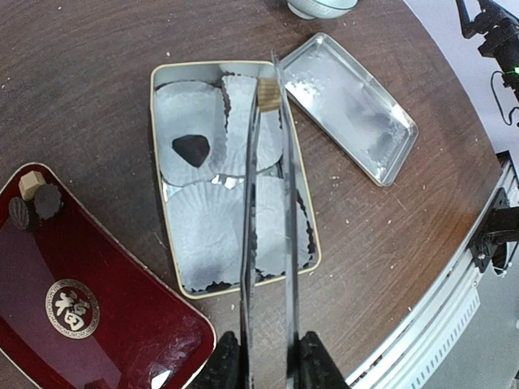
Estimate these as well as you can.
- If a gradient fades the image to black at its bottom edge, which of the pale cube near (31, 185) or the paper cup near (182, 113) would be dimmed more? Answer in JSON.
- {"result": "the pale cube"}
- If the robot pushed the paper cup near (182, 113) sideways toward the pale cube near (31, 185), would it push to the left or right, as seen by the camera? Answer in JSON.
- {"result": "left"}
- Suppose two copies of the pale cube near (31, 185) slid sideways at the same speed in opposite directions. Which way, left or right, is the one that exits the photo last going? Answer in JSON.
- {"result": "right"}
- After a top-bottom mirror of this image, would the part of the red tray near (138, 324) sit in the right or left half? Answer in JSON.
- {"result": "left"}
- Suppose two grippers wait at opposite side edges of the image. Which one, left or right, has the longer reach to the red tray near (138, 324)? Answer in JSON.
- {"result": "right"}
